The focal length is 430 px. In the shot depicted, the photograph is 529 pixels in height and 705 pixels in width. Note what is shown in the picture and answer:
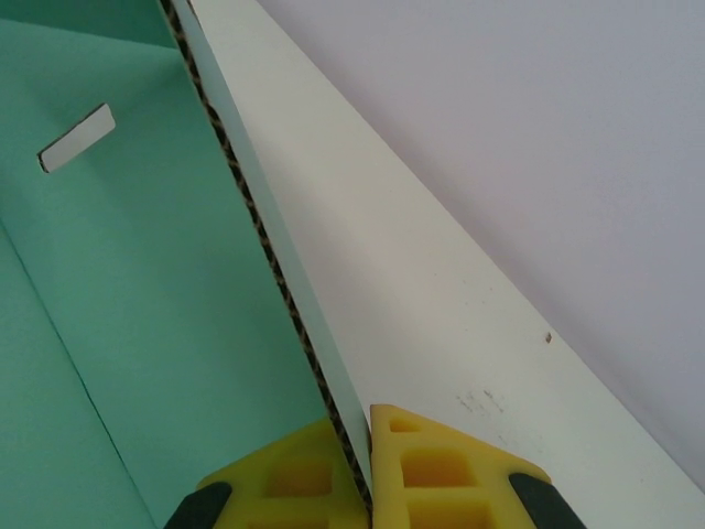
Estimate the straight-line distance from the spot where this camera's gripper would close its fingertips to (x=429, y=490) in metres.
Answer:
0.035

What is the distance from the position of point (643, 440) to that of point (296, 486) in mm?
449

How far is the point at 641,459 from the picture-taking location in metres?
0.383

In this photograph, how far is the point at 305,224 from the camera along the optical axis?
316 mm

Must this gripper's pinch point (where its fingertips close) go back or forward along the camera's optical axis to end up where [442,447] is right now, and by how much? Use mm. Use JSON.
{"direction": "back", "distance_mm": 22}

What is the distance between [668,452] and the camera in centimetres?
40.3

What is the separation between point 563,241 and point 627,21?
164 mm

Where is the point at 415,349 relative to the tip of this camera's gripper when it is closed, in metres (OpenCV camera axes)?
(0.043, 0.026, 0.216)

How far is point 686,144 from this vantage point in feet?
0.949

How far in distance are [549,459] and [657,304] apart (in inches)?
5.92

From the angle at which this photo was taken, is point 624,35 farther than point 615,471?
No

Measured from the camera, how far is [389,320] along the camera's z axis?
12.29 inches

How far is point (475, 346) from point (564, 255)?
11.4 centimetres

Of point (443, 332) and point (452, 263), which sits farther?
point (452, 263)

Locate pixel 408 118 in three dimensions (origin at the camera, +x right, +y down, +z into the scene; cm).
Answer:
(5.0, -13.7, 40.3)

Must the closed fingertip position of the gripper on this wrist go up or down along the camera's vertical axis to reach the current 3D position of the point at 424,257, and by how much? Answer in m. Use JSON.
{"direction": "up", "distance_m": 0.041}

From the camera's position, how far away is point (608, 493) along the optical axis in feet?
1.113

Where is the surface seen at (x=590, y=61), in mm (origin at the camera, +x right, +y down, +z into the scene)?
(167, -144, 302)

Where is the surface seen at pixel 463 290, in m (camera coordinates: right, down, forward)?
(0.094, 0.023, 0.374)

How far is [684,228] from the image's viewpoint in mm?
310

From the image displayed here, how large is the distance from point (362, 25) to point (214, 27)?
13.2cm

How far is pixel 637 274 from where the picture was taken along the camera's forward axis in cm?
34.1

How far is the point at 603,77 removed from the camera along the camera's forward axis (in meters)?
0.301

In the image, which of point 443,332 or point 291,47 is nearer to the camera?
point 443,332

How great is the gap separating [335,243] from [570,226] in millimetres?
197

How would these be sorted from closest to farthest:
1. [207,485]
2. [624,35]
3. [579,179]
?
[207,485]
[624,35]
[579,179]

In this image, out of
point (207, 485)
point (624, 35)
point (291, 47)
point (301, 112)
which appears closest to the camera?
point (207, 485)
